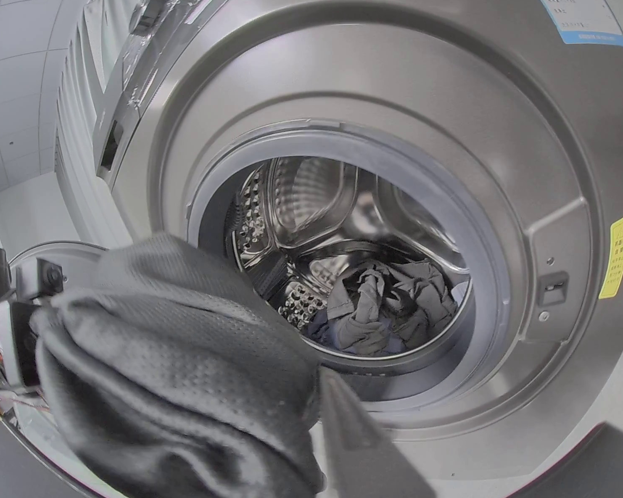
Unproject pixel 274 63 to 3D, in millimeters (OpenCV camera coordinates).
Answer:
(-22, -118, 111)

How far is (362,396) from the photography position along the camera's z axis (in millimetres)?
246

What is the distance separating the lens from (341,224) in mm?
452

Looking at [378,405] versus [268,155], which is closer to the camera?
[268,155]

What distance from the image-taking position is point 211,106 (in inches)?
5.69

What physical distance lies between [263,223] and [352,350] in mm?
345

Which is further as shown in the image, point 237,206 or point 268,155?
point 237,206

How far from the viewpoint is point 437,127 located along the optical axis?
9.8 centimetres

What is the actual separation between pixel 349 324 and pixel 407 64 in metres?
0.331

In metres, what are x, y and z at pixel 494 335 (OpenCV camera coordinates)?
(0.134, 0.062, 0.125)

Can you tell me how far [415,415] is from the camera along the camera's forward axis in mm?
201

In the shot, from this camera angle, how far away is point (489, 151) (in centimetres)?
9.0

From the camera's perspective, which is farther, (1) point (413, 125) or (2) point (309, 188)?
(2) point (309, 188)

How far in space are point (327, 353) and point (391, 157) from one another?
1.021ft

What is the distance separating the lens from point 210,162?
0.542 ft

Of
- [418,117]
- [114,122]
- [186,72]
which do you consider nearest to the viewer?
[418,117]

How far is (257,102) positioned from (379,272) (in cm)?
31.3

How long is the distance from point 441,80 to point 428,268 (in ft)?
1.210

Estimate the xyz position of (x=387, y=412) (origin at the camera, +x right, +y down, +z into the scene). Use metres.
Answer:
(0.094, 0.195, 0.216)

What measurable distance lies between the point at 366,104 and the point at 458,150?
56mm

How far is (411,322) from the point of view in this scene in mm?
349

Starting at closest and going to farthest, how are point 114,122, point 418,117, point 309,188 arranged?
point 418,117 → point 114,122 → point 309,188

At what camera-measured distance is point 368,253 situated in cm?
45.8
